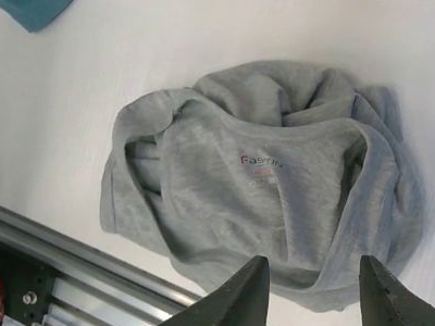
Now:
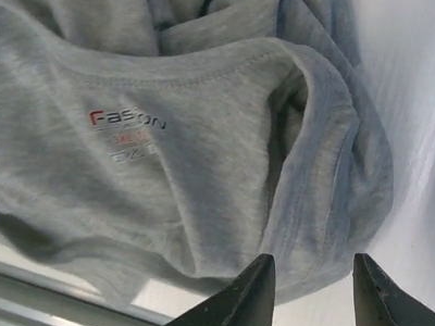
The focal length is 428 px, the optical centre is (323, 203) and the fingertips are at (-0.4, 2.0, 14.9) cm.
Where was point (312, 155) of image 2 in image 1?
[367, 189]
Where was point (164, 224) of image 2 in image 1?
[272, 227]
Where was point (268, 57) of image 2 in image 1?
[345, 130]
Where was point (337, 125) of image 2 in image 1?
[384, 172]
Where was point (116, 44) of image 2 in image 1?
[259, 121]
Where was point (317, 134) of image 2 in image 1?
[371, 175]
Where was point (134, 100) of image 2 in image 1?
[265, 151]
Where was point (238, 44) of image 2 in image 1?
[329, 121]
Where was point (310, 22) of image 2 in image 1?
[371, 113]
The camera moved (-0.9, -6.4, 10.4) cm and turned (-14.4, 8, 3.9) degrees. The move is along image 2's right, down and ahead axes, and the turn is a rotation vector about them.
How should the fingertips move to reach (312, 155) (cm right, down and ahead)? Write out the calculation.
In image 1: (367, 189)
Lens distortion: small
With the camera's turn undone = (367, 189) rotated by (14.4, -8, -3.9) degrees = (303, 77)
Parallax in y = 77 - 155 = -78 px
Pixels from centre = 77 - 203 = -126 px
Depth = (focal length * move down - pixels from centre * move ahead) / parallax = (428 * (-6.4) - (-126) * 10.4) / (-78) = (-2739.2 - (-1310.4)) / (-78) = -1428.8 / (-78) = 18.3 cm
Right of the camera = (x - centre x) * depth / focal length = (312 - 323) * 18.3 / 428 = -0.5 cm
Down from the camera = (y - centre y) * depth / focal length = (155 - 203) * 18.3 / 428 = -2.1 cm
From the fingertips = (right, down, depth) - fingertips = (-0.5, -2.1, 18.3) - (-0.4, 2.0, 14.9) = (-0.1, -4.1, 3.4) cm
Is that point where the fingertips would close? no
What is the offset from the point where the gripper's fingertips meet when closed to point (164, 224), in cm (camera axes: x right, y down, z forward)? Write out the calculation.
In image 1: (272, 227)
Lens distortion: small
With the camera's turn undone = (272, 227) rotated by (14.4, -8, -3.9) degrees = (206, 123)
Parallax in y = 123 - 224 = -101 px
Pixels from centre = 123 - 203 = -80 px
Depth = (focal length * move down - pixels from centre * move ahead) / parallax = (428 * (-6.4) - (-80) * 10.4) / (-101) = (-2739.2 - (-832)) / (-101) = -1907.2 / (-101) = 18.9 cm
Right of the camera = (x - centre x) * depth / focal length = (164 - 323) * 18.9 / 428 = -7.0 cm
Down from the camera = (y - centre y) * depth / focal length = (224 - 203) * 18.9 / 428 = 0.9 cm
From the fingertips = (right, down, depth) - fingertips = (-7.0, 0.9, 18.9) - (-0.4, 2.0, 14.9) = (-6.6, -1.1, 4.0) cm
Is that point where the fingertips would close? no
